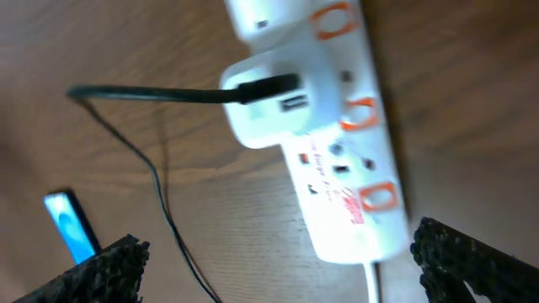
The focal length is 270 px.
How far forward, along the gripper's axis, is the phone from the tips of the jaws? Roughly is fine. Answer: Approx. 236mm
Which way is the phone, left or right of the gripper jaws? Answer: Left
